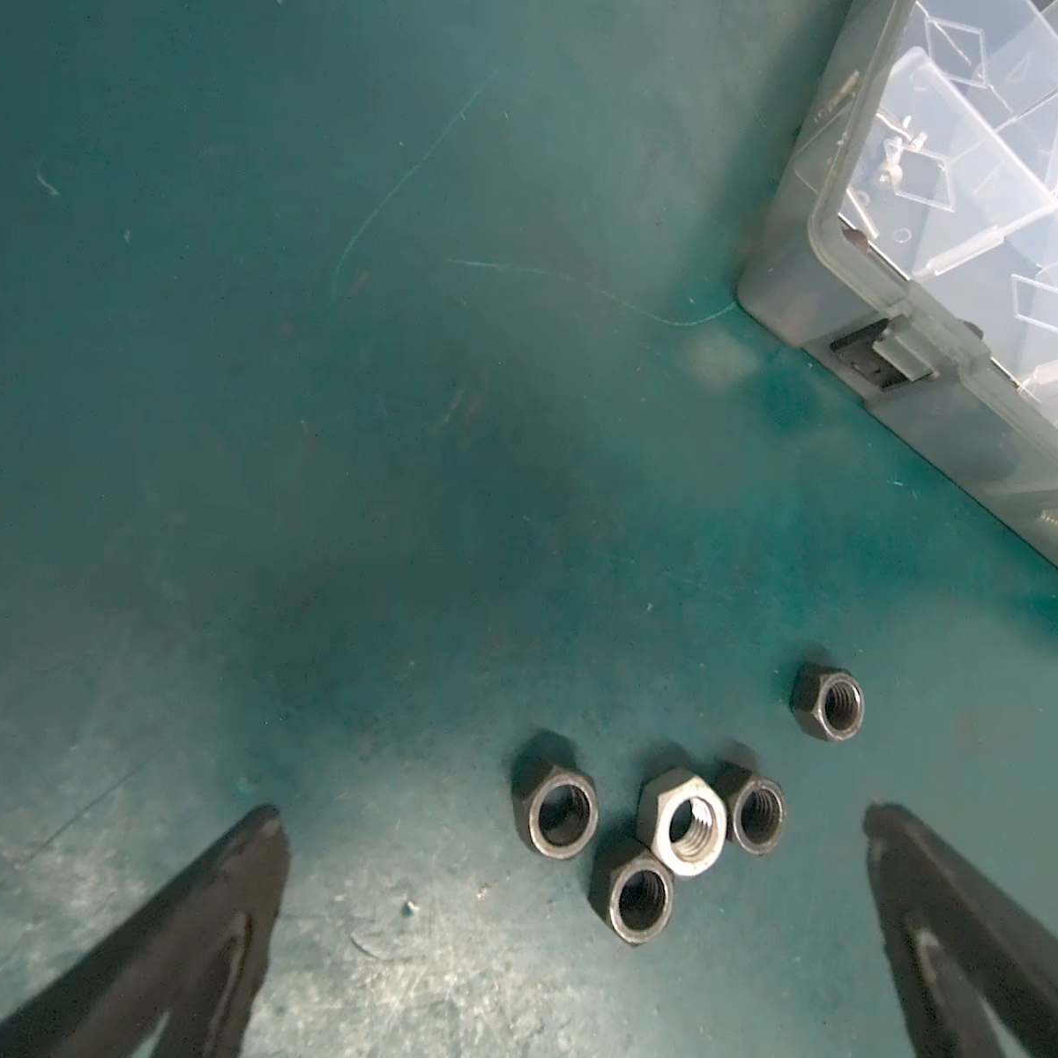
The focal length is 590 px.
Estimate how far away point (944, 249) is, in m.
0.23
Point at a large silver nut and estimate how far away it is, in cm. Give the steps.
Position in the image: (674, 799)
Endpoints: (646, 785), (718, 857)
Size in pixels = √((718 - 646)² + (857 - 785)²) = 102 px
Real size ≈ 2.8 cm
Depth = focal length × real size / size in pixels = 590 × 2.8 / 102 = 16.2 cm
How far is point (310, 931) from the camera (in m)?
0.14
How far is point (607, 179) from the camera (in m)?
0.20
